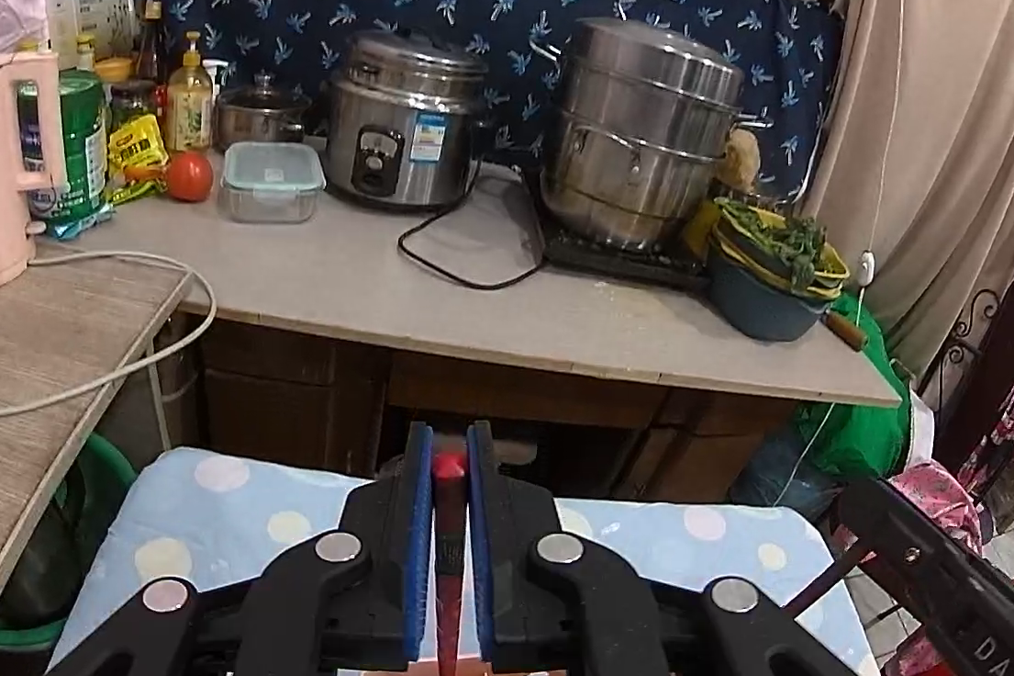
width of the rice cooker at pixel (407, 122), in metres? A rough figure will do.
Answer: Probably around 0.23 m.
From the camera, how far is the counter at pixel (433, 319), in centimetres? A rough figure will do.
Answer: Close to 66 cm.
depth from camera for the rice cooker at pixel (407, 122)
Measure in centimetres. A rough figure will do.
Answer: Somewhere near 80 cm.
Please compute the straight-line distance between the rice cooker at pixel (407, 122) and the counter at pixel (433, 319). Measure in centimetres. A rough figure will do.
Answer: Close to 32 cm.
